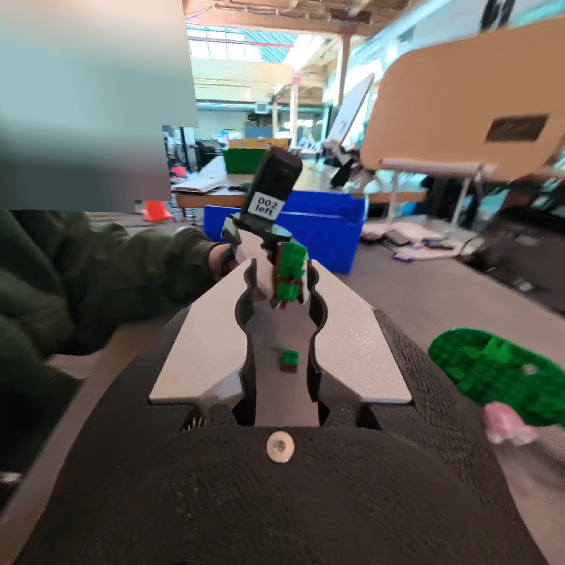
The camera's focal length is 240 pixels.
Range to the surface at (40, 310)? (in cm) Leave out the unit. 22.5
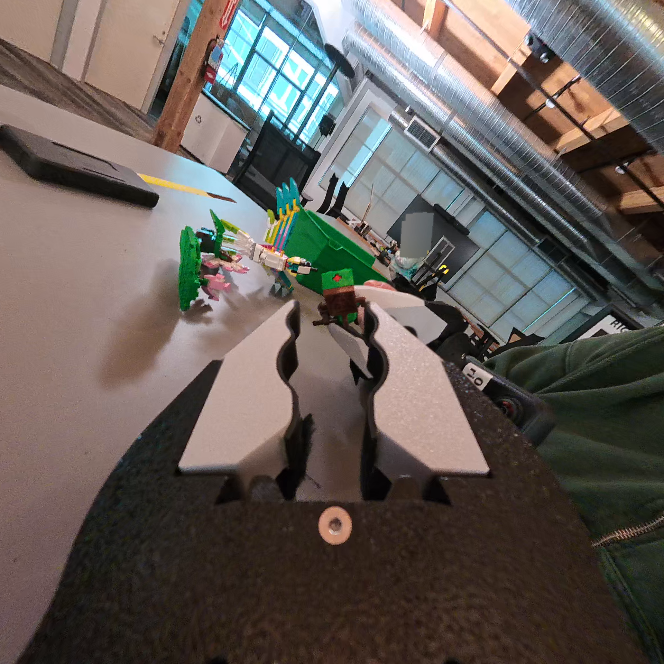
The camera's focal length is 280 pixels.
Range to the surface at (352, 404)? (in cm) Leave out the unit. 32.6
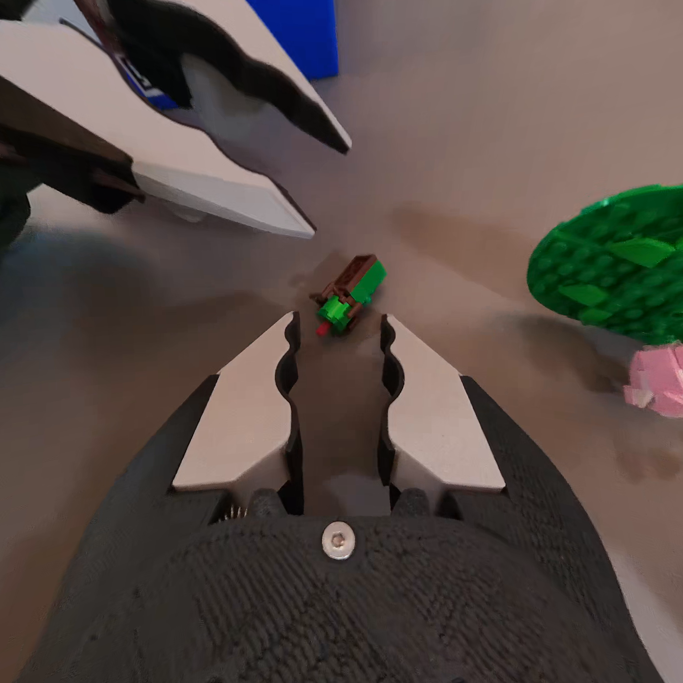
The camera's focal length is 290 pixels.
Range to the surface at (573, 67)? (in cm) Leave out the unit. 18.8
